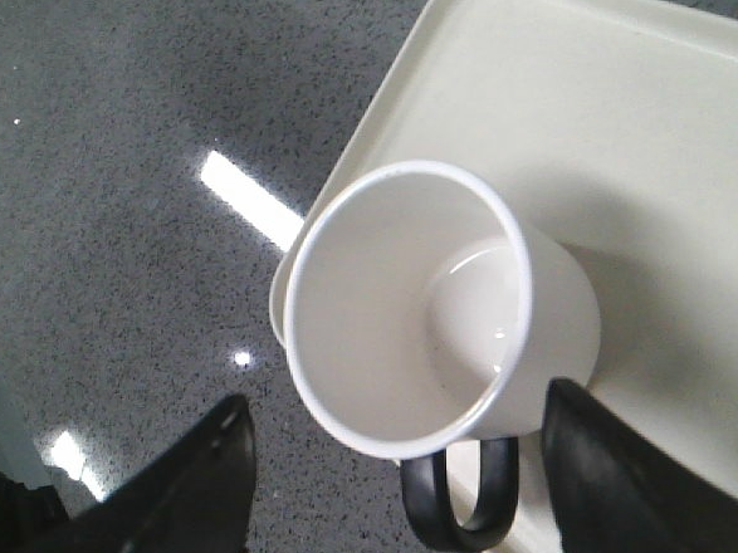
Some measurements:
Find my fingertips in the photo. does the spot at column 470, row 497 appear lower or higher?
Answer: Lower.
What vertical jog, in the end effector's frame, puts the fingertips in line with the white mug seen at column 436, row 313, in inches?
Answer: Down 2.1 in.
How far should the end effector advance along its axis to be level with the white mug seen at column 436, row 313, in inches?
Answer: 6.6 in.
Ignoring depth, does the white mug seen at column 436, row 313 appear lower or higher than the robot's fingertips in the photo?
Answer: Higher.
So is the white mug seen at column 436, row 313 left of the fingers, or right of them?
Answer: Right.
